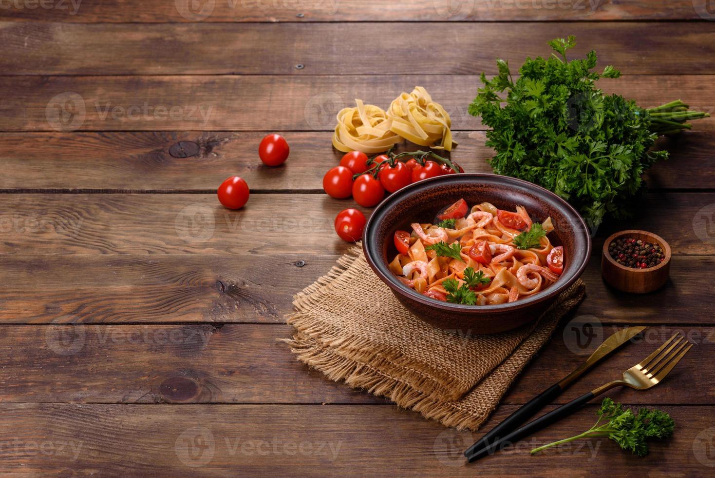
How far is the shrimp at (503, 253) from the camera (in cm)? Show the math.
Edges: (490, 248), (514, 249)
Real span: about 2.2 cm
Apparent span = sqrt((514 - 490)^2 + (249 - 248)^2) = 24 px
Focal length: about 1970 px
Depth = focal length * real span / apparent span = 1970 * 2.2 / 24 = 180.6 cm
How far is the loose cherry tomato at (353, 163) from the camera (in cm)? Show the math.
Edges: (339, 163), (367, 163)
Real span: about 2.7 cm
Apparent span = 367 - 339 = 28 px
Depth = focal length * real span / apparent span = 1970 * 2.7 / 28 = 190.0 cm
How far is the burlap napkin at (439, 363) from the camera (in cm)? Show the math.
Edges: (293, 299), (549, 339)
Real span: about 23.0 cm
Apparent span = sqrt((549 - 293)^2 + (339 - 299)^2) = 259 px
Depth = focal length * real span / apparent span = 1970 * 23.0 / 259 = 174.9 cm
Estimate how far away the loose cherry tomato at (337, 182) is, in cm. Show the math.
Edges: (338, 165), (338, 199)
Real span: about 3.3 cm
Apparent span = 199 - 165 = 34 px
Depth = focal length * real span / apparent span = 1970 * 3.3 / 34 = 191.2 cm
